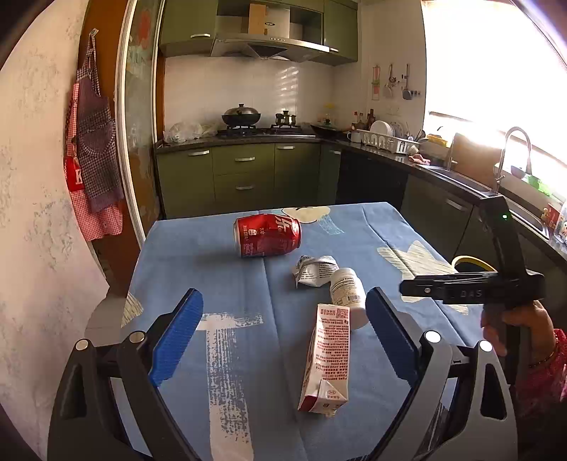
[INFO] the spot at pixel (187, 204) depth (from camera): 149 cm
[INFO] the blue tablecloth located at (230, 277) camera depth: 34 cm
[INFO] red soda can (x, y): (268, 235)
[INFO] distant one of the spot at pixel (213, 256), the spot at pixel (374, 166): The spot at pixel (374, 166)
